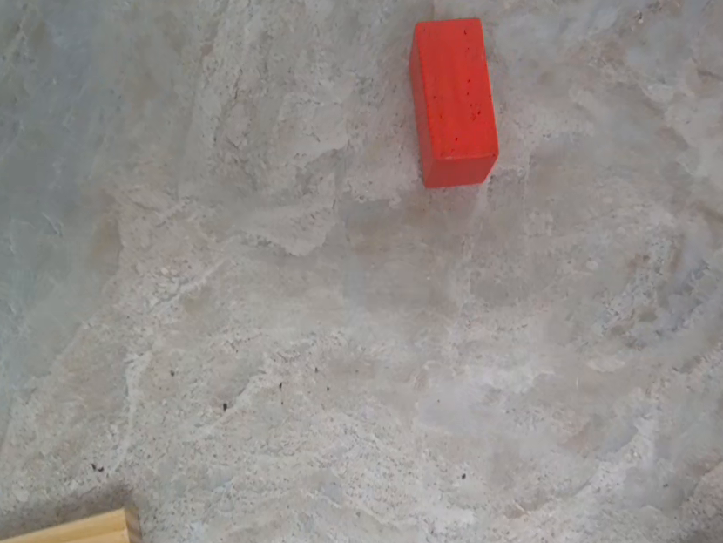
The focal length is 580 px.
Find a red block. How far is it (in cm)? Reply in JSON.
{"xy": [447, 51], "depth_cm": 25.4}
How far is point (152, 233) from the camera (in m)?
0.265
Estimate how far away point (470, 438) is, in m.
0.267
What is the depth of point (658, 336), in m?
0.279
